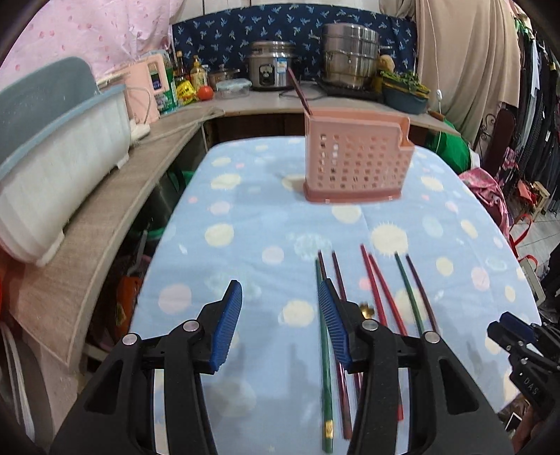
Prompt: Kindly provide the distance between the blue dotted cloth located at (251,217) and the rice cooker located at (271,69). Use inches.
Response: 32.0 inches.

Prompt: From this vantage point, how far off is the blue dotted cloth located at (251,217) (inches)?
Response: 13.4 inches.

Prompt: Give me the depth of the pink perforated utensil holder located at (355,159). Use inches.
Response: 11.8 inches.

